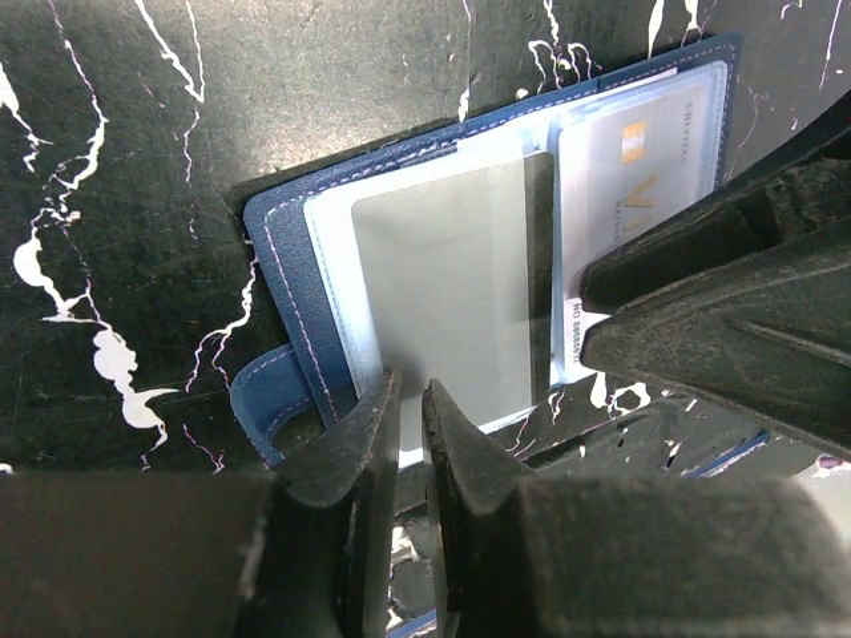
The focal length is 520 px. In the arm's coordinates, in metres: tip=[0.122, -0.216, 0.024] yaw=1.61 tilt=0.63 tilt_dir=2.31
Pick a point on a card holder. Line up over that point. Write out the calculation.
Card holder: pixel (415, 258)
Going straight down, the gripper lands at: (405, 384)
Gap right in the picture ≈ 0.003 m
Gap up in the picture ≈ 0.038 m
Picture right, in the arm's axes = (cos(yaw), sin(yaw)) = (cos(1.61), sin(1.61)) = (-0.039, 0.999)
Picture up, in the arm's axes = (-sin(yaw), cos(yaw)) = (-0.999, -0.039)
Move = gap right · picture right + gap up · picture up = 0.003 · (-0.039, 0.999) + 0.038 · (-0.999, -0.039) = (-0.038, 0.002) m
Target = tip + move = (0.122, -0.216) + (-0.038, 0.002) = (0.084, -0.214) m
Length of the move = √((-0.038)² + 0.002²) = 0.038 m
Lined up to begin with (within 0.02 m)? 0.038 ≥ 0.02, so no
